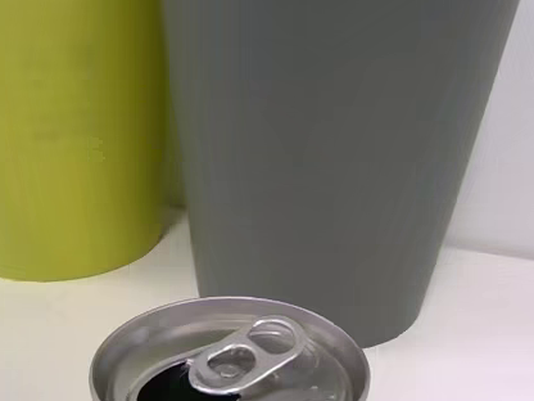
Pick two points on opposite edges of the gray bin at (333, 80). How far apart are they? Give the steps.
True span ≈ 16.0 cm
Edges: (175, 106), (484, 106)
Span in the image = 484 - 175 = 309 px
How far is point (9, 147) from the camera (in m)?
0.315
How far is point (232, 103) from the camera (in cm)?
23.6
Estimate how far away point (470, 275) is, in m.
0.378
